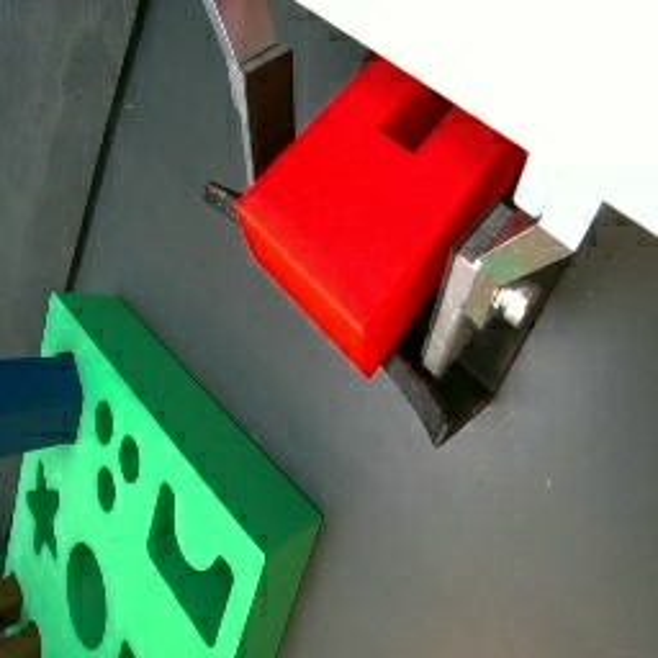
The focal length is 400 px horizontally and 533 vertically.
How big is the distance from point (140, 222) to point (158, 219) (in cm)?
2.3

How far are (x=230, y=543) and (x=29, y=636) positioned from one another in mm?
226

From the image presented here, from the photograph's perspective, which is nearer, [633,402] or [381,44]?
[381,44]

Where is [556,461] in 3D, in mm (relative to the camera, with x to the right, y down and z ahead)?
(96, 40, 163)

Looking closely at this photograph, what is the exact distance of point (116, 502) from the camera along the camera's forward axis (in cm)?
24.7

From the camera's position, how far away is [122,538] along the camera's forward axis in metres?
0.24

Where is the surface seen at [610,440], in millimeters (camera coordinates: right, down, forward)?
(112, 32, 154)

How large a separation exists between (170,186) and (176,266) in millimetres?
45

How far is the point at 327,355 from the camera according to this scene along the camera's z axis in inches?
8.77

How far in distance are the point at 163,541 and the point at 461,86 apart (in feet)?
0.79

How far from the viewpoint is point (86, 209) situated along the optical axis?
1.140 ft

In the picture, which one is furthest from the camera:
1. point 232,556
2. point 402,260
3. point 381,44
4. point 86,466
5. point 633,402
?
point 86,466

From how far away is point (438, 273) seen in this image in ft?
0.43

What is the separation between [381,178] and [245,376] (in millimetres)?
150

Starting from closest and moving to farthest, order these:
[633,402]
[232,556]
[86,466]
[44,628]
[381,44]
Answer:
[381,44] < [633,402] < [232,556] < [86,466] < [44,628]

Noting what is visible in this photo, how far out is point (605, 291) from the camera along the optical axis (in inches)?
6.08

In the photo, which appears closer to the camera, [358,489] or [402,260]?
[402,260]

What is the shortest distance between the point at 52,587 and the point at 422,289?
320mm

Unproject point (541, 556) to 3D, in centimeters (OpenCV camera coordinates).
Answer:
(9.2, 7.0, 16.6)

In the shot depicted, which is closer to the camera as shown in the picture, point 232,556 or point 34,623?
point 232,556

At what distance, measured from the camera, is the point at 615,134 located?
5.9 cm

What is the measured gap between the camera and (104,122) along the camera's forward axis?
0.33 m

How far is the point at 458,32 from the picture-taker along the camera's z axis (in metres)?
0.07
